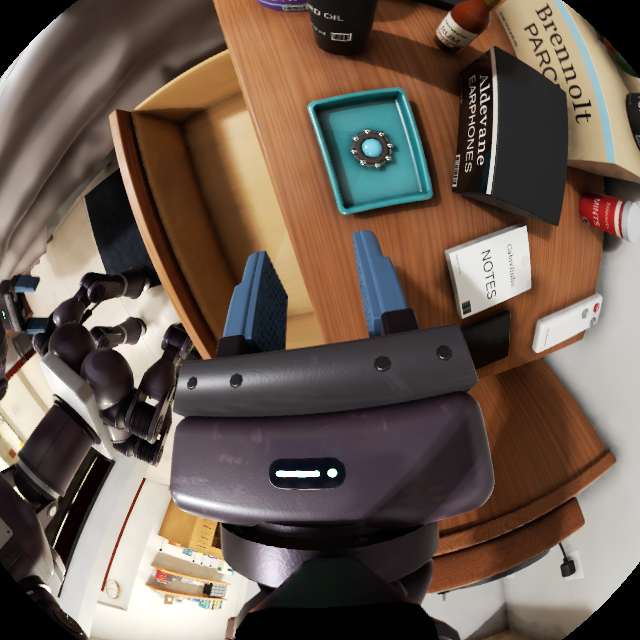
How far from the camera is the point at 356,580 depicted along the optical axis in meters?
0.014

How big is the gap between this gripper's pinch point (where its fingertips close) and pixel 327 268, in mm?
94

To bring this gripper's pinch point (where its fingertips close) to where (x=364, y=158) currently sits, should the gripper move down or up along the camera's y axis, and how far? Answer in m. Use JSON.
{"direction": "up", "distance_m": 0.098}

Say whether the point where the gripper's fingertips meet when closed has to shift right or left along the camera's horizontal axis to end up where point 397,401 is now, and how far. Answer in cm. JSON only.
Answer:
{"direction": "right", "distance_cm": 2.2}

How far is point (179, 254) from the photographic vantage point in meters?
0.316

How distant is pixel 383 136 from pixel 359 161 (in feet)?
0.099

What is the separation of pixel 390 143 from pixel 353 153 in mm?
31

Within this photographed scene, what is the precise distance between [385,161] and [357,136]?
0.100 ft

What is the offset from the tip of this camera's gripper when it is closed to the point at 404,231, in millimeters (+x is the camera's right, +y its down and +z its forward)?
(77, -51, 69)

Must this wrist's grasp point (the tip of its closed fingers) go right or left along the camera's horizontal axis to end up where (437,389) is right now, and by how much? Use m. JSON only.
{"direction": "right", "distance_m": 0.032}

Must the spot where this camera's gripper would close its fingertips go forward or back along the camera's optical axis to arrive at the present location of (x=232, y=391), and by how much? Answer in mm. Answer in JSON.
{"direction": "back", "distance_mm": 61}

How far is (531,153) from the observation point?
9.4 cm

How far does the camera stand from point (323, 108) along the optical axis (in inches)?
5.57

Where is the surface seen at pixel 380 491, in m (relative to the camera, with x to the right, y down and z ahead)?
(0.014, 0.039, 0.044)

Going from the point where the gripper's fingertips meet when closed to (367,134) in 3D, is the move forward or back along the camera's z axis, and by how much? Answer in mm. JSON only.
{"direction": "forward", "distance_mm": 19}

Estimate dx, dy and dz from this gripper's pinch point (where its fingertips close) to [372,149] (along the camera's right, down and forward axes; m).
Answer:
(0.043, -0.104, 0.024)

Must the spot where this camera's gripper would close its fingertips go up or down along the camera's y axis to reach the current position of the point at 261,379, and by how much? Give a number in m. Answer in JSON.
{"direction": "down", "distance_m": 0.046}

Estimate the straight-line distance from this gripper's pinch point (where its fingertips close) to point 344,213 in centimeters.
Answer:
7.8

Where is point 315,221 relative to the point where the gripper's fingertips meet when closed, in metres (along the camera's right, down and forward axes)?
(-0.002, -0.057, 0.070)

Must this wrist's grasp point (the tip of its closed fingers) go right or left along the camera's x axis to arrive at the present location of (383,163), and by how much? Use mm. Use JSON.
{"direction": "right", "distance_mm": 53}
